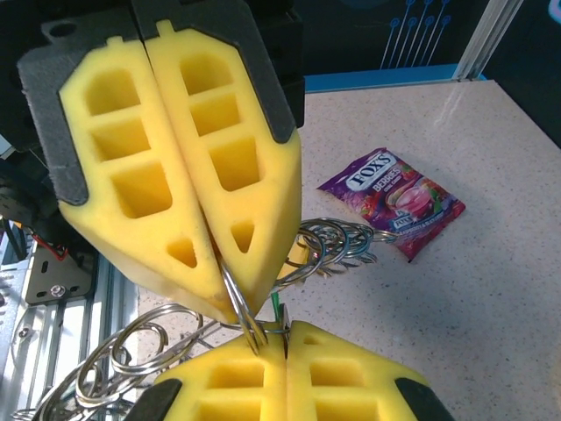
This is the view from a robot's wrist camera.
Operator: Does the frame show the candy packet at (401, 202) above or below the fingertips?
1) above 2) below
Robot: 1) above
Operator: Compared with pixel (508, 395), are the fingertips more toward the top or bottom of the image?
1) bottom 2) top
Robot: 2) top
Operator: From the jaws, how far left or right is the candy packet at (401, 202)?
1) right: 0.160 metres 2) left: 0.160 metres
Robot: 1) right: 0.160 metres
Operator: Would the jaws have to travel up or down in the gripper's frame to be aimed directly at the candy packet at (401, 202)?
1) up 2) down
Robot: 2) down
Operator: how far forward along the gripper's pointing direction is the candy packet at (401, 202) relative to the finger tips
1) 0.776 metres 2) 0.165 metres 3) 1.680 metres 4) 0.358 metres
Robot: 4) 0.358 metres
